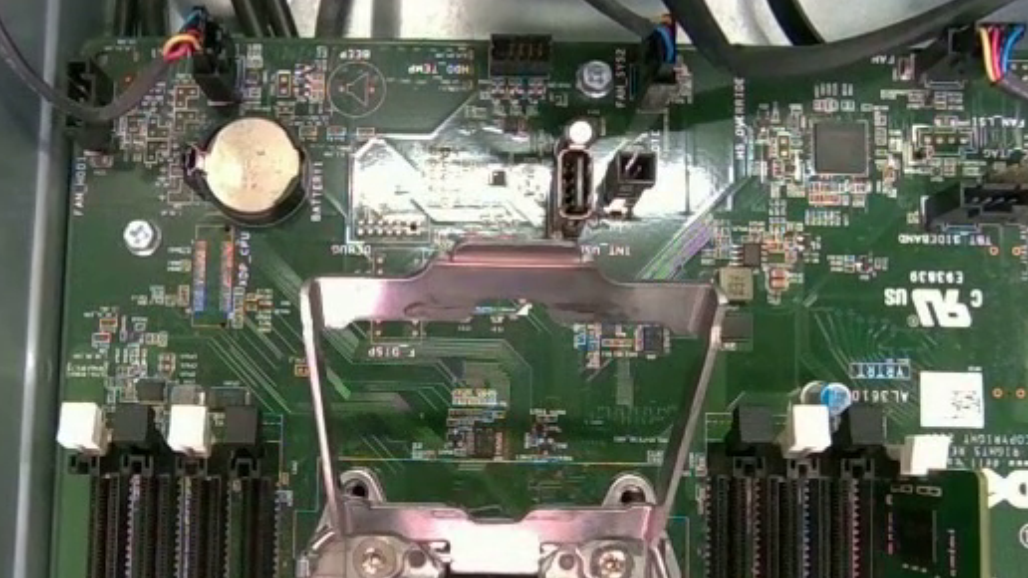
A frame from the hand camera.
true width of the chip at [841, 152]: 1.1 cm
true distance the chip at [841, 152] to the green motherboard at [895, 293]: 3.2 cm
